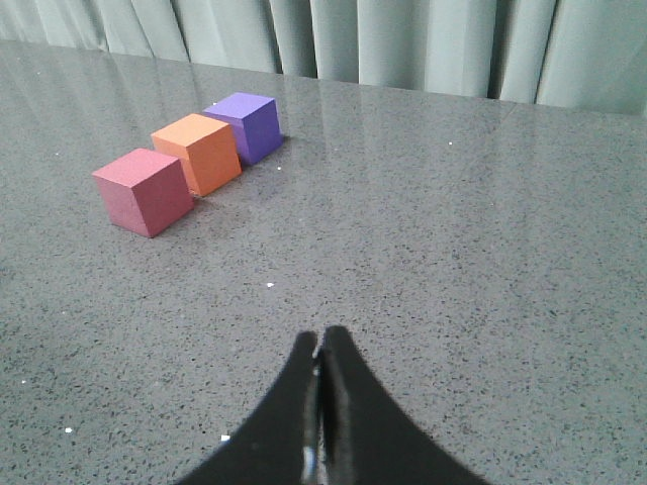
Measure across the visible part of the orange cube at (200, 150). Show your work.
Physical size ≈ 8.4 cm
Edge pixels: (183, 118), (219, 186)
Size in pixels = √((219 − 183)² + (186 − 118)²) = 77 px
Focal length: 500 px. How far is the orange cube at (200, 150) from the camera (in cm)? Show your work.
Depth = focal length × physical size / size in pixels = 500 × 8.4 / 77 = 54.5 cm
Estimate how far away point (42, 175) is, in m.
0.62
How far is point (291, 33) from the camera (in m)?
0.80
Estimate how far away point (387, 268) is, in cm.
41.1
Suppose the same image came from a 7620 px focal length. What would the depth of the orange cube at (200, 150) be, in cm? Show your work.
Depth = focal length × physical size / size in pixels = 7620 × 8.4 / 77 = 831.3 cm
